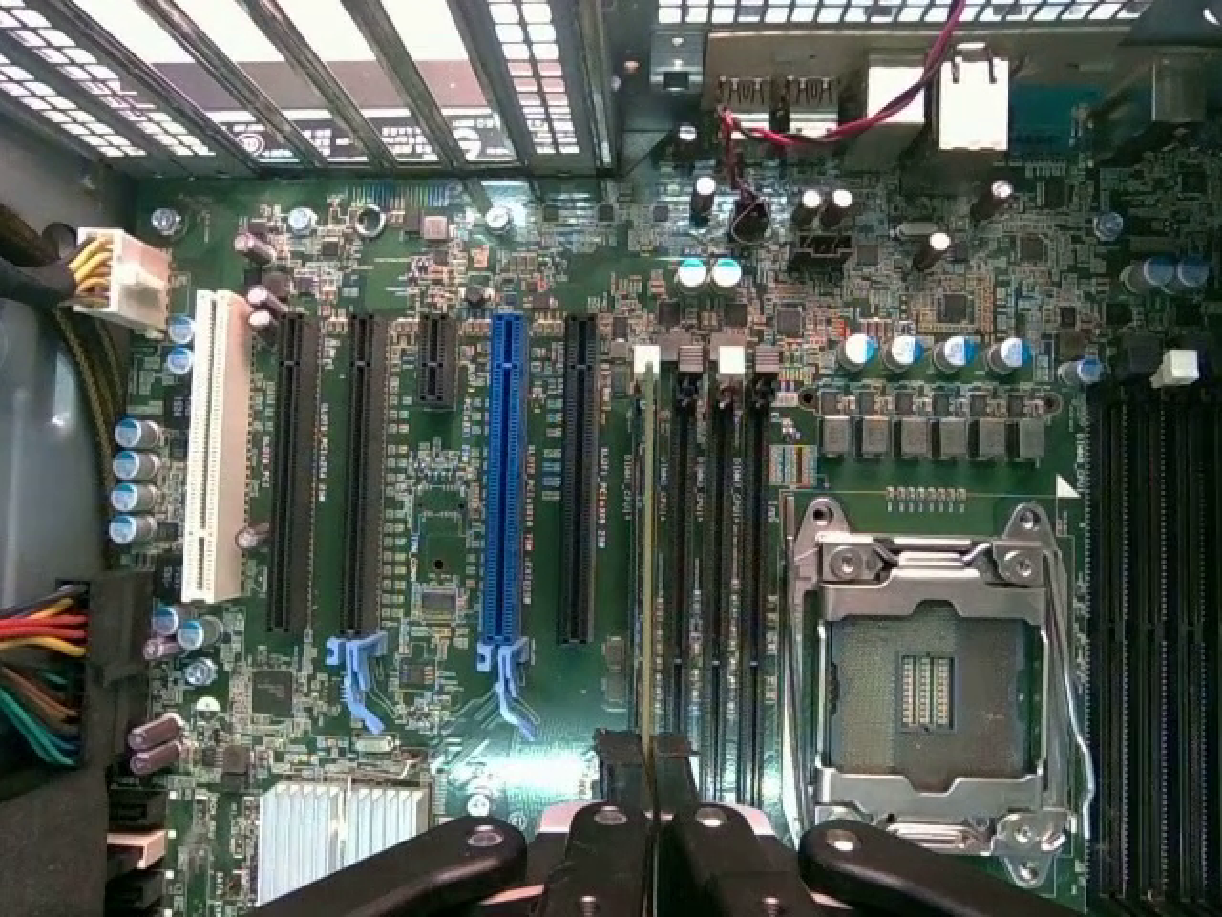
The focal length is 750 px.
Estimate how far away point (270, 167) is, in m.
0.219
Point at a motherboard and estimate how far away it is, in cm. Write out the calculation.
Location: (510, 478)
Edge pixels: (115, 539), (1089, 530)
Size in pixels = √((1089 − 115)² + (539 − 530)²) = 974 px
True size ≈ 27.3 cm
Depth = focal length × true size ÷ size in pixels = 750 × 27.3 ÷ 974 = 21.0 cm
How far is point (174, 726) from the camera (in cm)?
21.5
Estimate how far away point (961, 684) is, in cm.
20.4
